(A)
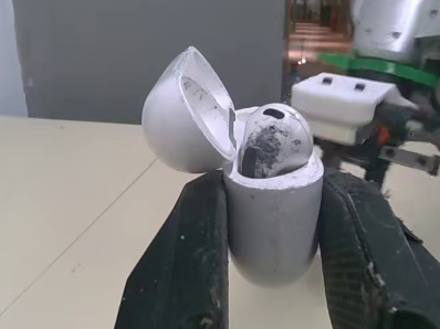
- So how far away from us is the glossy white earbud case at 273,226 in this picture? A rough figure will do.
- 8 centimetres
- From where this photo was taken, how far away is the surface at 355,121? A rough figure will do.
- 22 centimetres
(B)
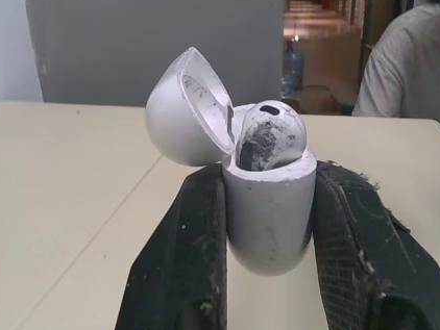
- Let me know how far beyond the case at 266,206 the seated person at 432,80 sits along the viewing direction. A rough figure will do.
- 78 centimetres
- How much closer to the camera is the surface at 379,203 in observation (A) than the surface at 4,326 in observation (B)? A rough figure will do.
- 21 centimetres
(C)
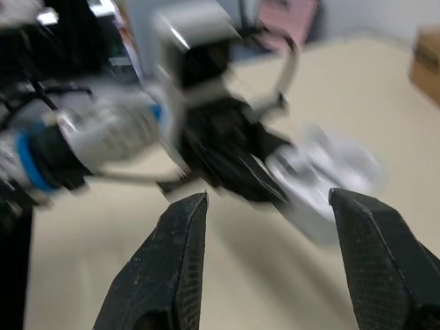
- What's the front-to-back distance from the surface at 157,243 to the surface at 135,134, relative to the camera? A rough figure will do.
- 22 centimetres
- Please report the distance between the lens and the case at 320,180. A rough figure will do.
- 16 centimetres
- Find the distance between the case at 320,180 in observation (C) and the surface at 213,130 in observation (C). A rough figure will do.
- 9 centimetres
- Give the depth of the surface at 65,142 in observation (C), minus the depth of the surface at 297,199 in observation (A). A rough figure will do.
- 21 centimetres
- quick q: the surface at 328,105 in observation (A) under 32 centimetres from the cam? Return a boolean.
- true
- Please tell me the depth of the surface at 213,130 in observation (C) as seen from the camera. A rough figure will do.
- 22 centimetres
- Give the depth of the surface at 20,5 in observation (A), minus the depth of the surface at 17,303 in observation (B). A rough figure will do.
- 50 centimetres
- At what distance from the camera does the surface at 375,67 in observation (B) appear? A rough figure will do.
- 87 centimetres
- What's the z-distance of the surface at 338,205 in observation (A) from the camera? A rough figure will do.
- 8 centimetres
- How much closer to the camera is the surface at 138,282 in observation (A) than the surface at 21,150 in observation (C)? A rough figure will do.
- 22 centimetres
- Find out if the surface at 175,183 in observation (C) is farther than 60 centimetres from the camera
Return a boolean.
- false
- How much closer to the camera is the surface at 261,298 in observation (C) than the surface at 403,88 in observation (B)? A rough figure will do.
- 55 centimetres
